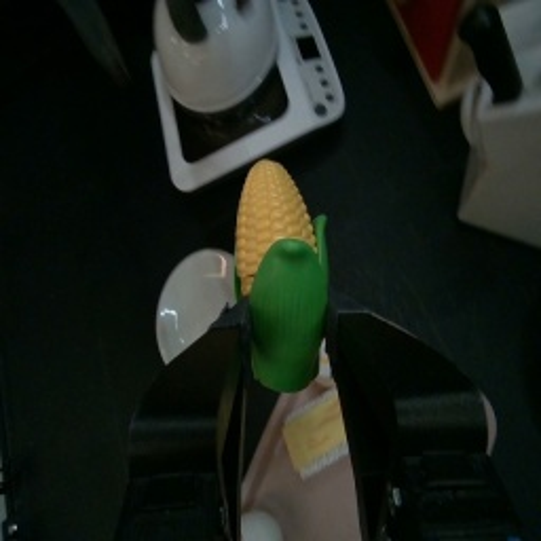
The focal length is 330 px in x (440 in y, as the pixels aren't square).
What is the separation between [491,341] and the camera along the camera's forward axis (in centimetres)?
26.7

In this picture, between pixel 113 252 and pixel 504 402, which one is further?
pixel 113 252

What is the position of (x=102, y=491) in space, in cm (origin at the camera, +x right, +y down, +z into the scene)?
(-15.3, 15.0, 29.6)

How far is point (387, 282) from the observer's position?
0.961ft

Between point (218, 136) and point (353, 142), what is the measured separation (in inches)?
5.32

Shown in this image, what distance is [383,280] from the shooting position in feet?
0.966

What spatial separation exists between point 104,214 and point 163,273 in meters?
0.096

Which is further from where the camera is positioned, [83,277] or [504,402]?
[83,277]

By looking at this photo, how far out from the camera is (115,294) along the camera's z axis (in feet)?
1.117

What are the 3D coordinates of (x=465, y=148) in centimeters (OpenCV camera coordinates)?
(18.5, -8.6, 31.5)

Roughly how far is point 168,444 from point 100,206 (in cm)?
36.5

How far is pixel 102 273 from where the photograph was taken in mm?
349

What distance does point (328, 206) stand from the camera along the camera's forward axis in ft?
1.053

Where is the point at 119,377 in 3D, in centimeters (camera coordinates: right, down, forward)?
(-14.7, 7.8, 31.8)

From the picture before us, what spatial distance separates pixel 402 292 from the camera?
0.947 ft

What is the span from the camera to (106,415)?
309 mm

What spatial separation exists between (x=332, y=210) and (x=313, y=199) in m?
0.020

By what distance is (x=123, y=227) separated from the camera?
0.360 metres

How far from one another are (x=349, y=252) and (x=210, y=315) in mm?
137

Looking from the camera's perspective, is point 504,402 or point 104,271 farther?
point 104,271

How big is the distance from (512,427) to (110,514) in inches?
13.25
